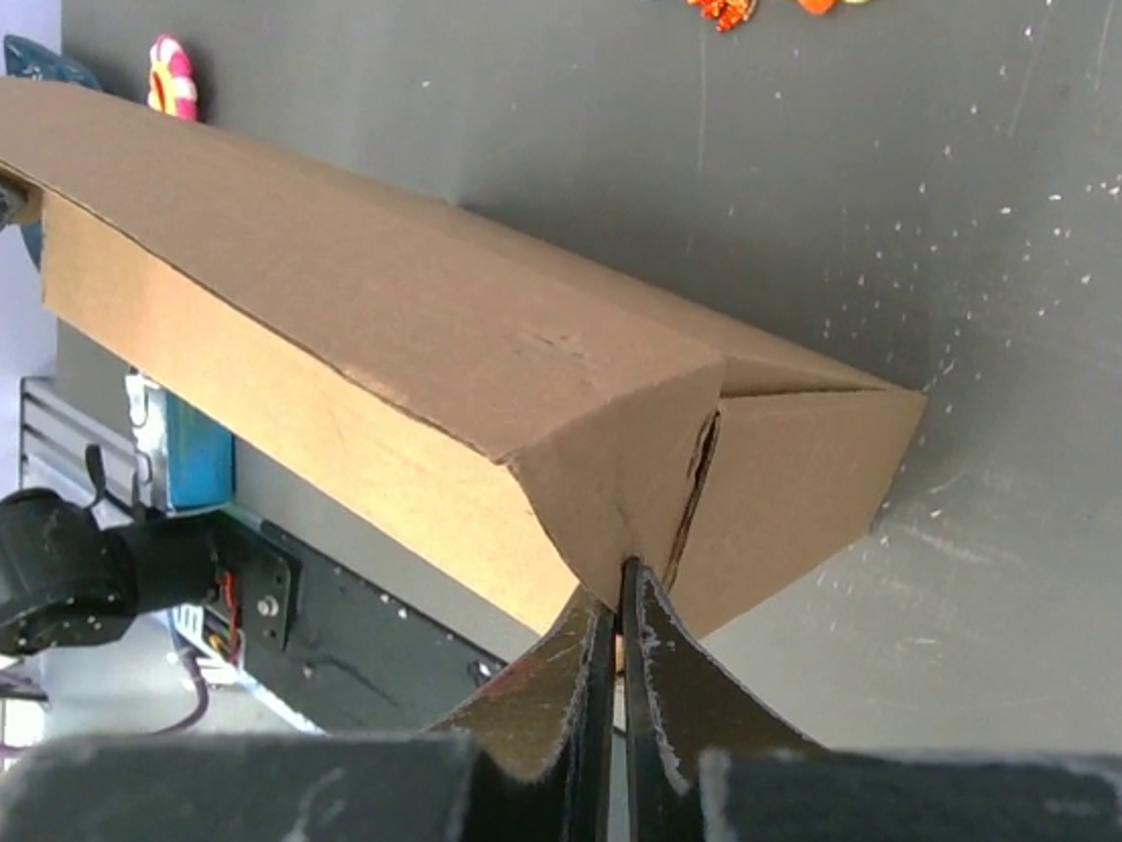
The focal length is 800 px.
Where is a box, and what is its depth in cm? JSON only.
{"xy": [541, 419], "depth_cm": 12.4}
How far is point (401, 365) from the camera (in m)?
0.136
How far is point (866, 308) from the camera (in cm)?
30.8
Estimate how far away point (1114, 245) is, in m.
0.262
